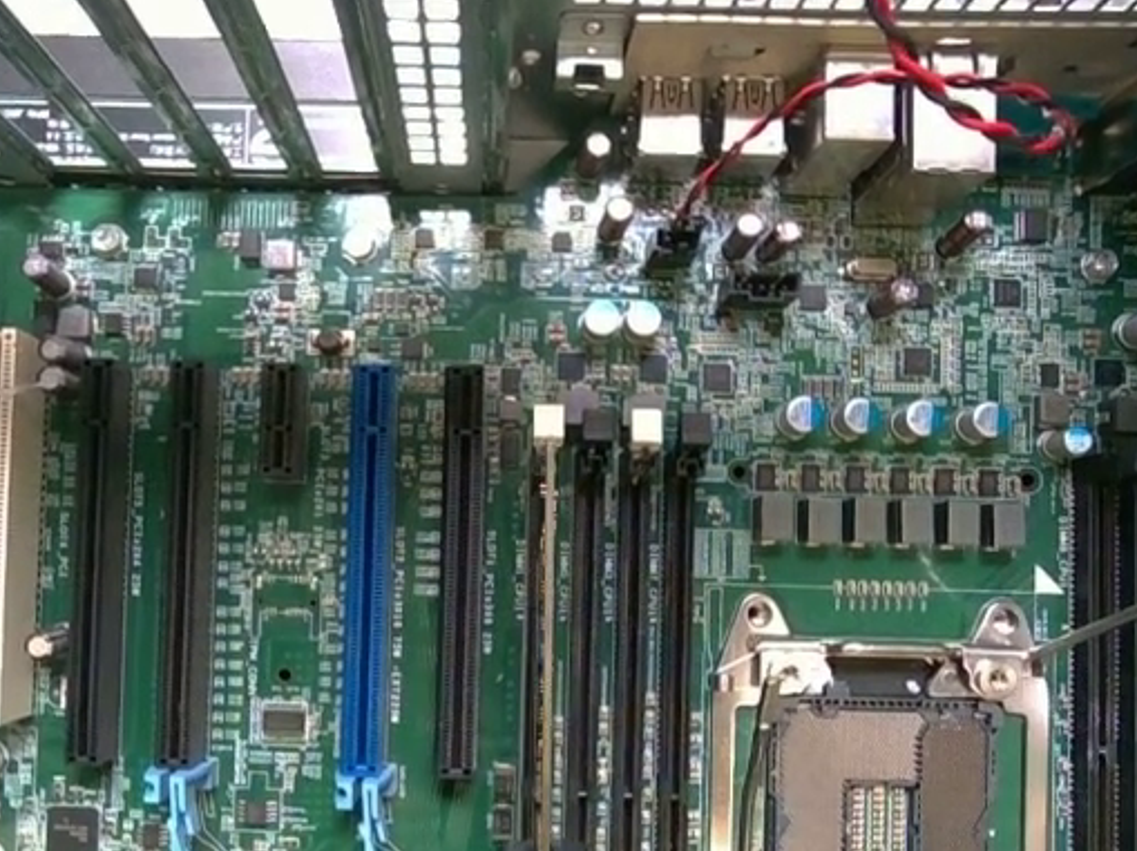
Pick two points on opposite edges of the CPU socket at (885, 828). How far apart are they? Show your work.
Actual size ≈ 4.9 cm
Endpoints: (769, 824), (985, 833)
Size in the image = √((985 − 769)² + (833 − 824)²) = 216 px
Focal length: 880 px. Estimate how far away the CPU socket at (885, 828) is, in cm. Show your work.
Depth = focal length × actual size / size in the image = 880 × 4.9 / 216 = 20.0 cm
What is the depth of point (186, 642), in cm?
19.9
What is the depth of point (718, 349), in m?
0.203
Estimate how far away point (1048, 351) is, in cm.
20.2
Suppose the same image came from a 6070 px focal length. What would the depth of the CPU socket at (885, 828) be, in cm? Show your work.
Depth = focal length × actual size / size in the image = 6070 × 4.9 / 216 = 137.7 cm
